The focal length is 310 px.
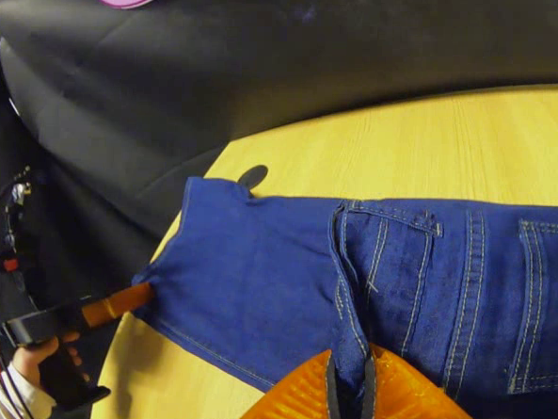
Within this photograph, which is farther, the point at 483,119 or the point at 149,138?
the point at 149,138

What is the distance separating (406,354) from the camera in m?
0.13

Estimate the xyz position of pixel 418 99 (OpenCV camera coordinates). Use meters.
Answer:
(0.186, -0.180, 0.364)

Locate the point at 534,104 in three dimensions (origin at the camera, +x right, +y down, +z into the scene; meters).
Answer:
(0.300, -0.156, 0.248)

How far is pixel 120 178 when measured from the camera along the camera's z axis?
0.67 meters

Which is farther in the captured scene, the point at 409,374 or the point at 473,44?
the point at 473,44

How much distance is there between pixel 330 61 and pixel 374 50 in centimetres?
6.1

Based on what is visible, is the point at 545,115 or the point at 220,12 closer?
the point at 545,115

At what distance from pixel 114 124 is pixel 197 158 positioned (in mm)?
218

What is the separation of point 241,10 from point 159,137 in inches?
13.59

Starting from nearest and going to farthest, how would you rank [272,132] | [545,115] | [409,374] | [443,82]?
1. [409,374]
2. [545,115]
3. [443,82]
4. [272,132]

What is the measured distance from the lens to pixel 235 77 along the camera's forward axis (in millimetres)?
415

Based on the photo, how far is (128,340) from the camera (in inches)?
14.03

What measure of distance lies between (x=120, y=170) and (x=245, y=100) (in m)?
0.39

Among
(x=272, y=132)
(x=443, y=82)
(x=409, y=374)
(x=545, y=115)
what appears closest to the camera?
(x=409, y=374)

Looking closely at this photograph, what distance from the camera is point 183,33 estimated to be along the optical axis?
0.36m

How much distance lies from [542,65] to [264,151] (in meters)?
0.43

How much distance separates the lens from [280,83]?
1.325 feet

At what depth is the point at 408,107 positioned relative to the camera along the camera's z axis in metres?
0.36

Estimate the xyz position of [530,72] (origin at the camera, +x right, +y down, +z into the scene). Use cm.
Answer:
(30.1, -20.9, 24.4)

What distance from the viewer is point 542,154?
20.7cm

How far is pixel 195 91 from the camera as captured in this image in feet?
1.50
